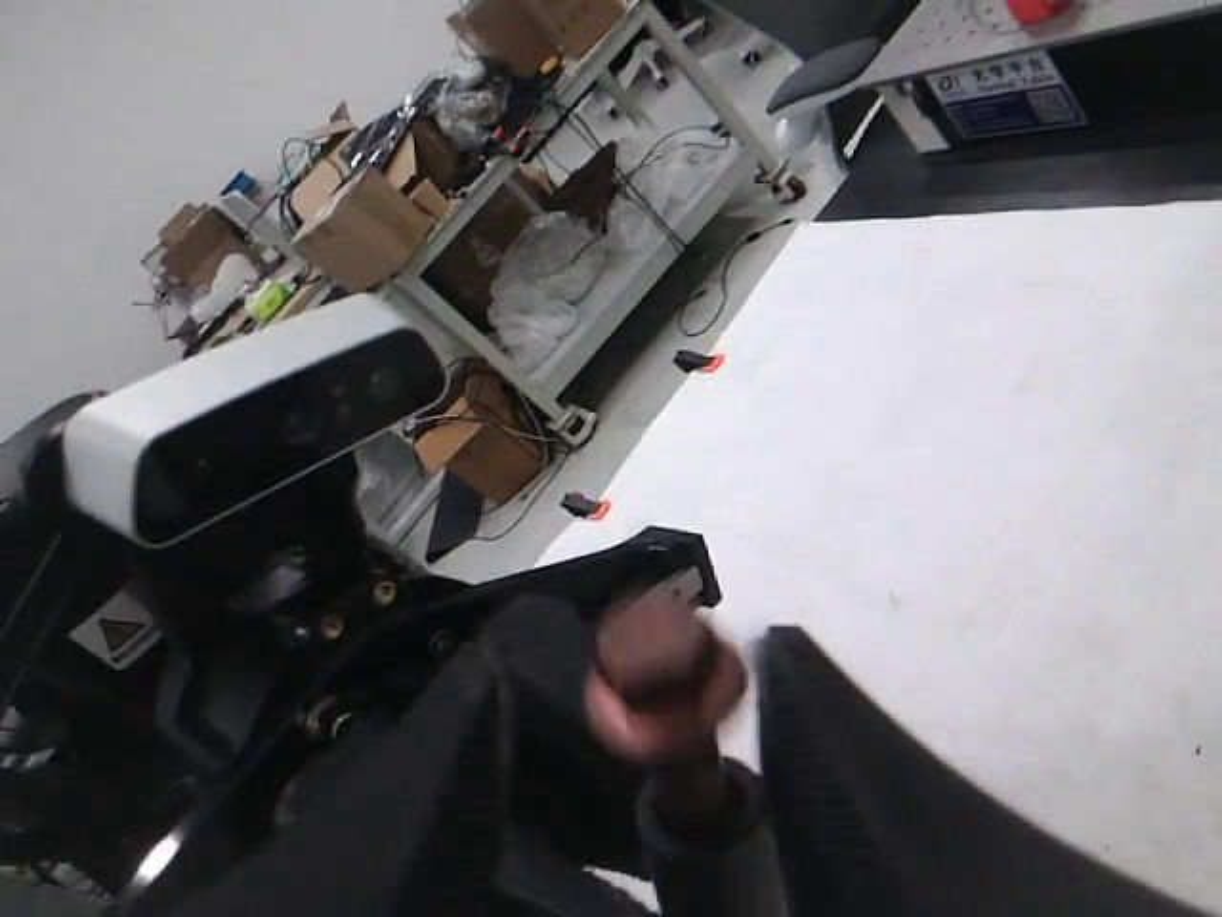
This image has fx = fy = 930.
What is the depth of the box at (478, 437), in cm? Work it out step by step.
Physical size ≈ 31.0 cm
Endpoints: (447, 411), (529, 479)
Apparent size = √((529 - 447)² + (479 - 411)²) = 107 px
Depth = focal length × physical size / apparent size = 930 × 31.0 / 107 = 269.4 cm
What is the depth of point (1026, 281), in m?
0.569
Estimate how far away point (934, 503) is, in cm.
50.2
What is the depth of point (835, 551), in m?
0.526
